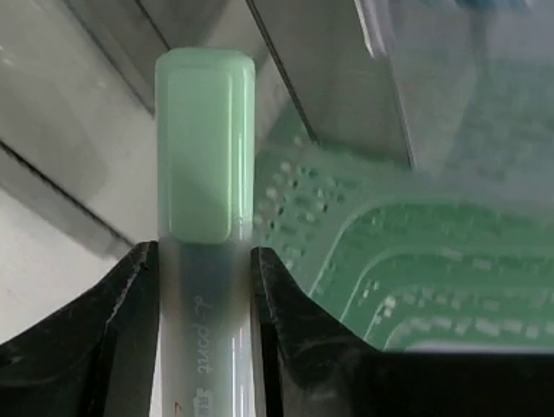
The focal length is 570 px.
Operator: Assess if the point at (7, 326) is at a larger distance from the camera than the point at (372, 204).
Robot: no
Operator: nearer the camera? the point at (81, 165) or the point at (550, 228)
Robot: the point at (81, 165)
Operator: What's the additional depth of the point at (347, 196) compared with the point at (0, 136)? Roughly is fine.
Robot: 6 inches
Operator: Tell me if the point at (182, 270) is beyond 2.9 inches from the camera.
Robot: yes
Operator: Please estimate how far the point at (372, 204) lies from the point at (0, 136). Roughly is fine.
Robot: 10 inches
